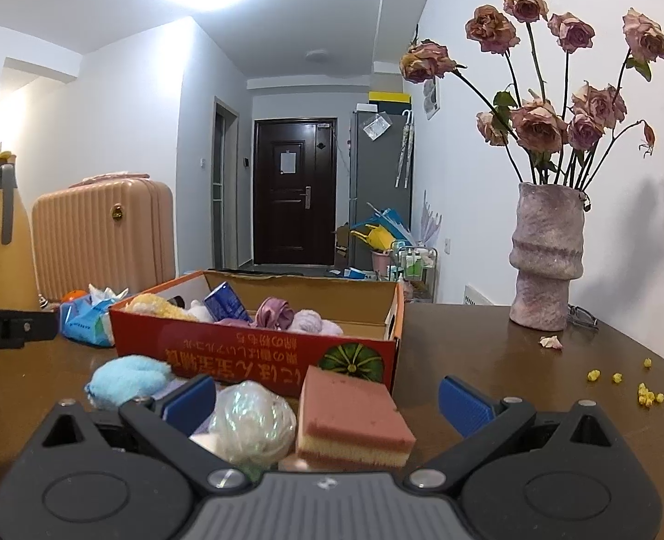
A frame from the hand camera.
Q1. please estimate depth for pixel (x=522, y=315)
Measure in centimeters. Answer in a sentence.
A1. Along the camera's viewing axis, pixel (x=522, y=315) is 50.7 cm out.

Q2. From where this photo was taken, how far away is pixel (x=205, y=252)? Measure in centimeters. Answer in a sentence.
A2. Measured from the camera, pixel (x=205, y=252) is 329.7 cm away.

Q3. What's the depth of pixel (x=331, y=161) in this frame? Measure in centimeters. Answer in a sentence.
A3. In this image, the depth of pixel (x=331, y=161) is roughly 457.9 cm.

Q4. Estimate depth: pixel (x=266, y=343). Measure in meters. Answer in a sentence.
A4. From the lens, pixel (x=266, y=343) is about 0.297 m away.

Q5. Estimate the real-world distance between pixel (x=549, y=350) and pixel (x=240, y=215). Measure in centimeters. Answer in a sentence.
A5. Pixel (x=549, y=350) and pixel (x=240, y=215) sit about 424.9 cm from each other.

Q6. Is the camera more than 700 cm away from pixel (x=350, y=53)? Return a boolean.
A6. False

